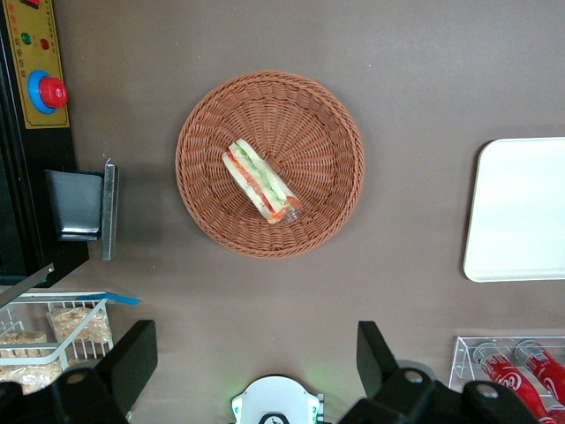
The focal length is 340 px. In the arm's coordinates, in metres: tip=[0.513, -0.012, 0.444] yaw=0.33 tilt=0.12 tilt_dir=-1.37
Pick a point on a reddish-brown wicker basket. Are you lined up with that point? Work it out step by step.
Reddish-brown wicker basket: at (293, 121)
Going straight down, the gripper lands at: (278, 185)
Offset right in the image ≈ 0.023 m
Offset up in the image ≈ 0.087 m
Image right, in the arm's axes = (cos(yaw), sin(yaw)) = (cos(0.33), sin(0.33)) = (0.946, 0.324)
Image up, in the arm's axes = (-sin(yaw), cos(yaw)) = (-0.324, 0.946)
Move = offset right × image right + offset up × image up = 0.023 × (0.946, 0.324) + 0.087 × (-0.324, 0.946) = (-0.006, 0.090) m
Goal = tip + move = (0.513, -0.012) + (-0.006, 0.090) = (0.507, 0.078) m
Distance to move = √((-0.006)² + 0.090²) = 0.090 m
Lined up (within 0.02 m)? 0.090 ≥ 0.02, so no
